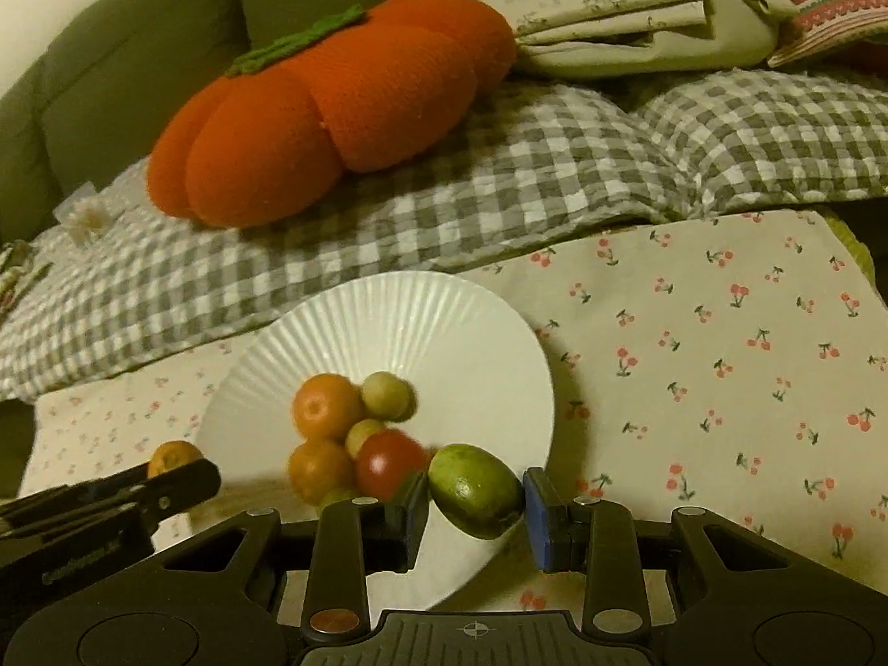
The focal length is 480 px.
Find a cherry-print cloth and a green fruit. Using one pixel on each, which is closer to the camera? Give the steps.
Cherry-print cloth: at (729, 364), depth ≈ 24.7 cm
Green fruit: at (478, 493), depth ≈ 13.1 cm
Depths: 13.1 < 24.7
Closer: green fruit
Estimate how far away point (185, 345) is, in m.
0.368
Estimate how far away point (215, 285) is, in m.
0.360
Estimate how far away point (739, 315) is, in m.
0.263
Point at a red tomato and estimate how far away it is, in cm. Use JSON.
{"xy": [388, 455], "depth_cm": 22.1}
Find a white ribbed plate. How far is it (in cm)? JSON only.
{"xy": [475, 364], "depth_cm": 26.2}
